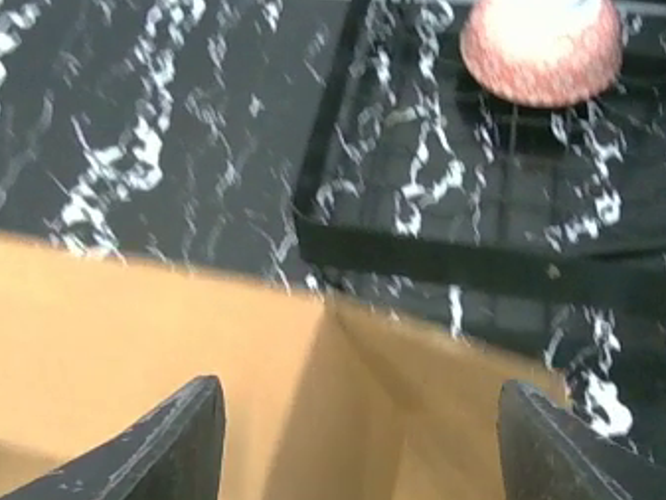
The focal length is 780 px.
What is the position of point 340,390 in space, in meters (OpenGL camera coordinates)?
(0.002, -0.039, -0.215)

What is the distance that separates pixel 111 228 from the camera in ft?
1.744

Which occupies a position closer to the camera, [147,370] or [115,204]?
[147,370]

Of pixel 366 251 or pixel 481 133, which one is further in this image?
pixel 481 133

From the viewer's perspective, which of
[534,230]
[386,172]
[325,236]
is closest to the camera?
[325,236]

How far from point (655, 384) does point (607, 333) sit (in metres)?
0.041

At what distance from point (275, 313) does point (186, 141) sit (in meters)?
0.394

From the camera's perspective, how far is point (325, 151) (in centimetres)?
53.6

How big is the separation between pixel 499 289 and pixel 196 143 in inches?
9.82

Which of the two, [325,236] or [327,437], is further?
[325,236]

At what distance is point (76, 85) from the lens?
2.007 feet

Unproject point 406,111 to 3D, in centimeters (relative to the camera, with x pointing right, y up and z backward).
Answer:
(5.5, 10.2, -57.9)

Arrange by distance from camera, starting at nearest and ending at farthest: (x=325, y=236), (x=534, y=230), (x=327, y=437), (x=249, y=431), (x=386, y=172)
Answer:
(x=249, y=431)
(x=327, y=437)
(x=325, y=236)
(x=534, y=230)
(x=386, y=172)

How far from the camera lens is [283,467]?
0.186 meters

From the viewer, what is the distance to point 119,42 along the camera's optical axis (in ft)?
2.092

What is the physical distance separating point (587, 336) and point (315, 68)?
29.5cm

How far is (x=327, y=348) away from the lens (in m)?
0.205

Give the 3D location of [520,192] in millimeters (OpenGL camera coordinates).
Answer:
(129, 39, -531)

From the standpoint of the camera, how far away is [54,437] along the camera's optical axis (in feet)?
0.598

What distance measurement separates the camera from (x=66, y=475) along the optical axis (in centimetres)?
9.6

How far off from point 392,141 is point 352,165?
36mm

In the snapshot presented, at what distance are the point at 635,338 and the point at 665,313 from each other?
0.094 feet

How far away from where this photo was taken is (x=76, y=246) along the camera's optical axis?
52.5cm
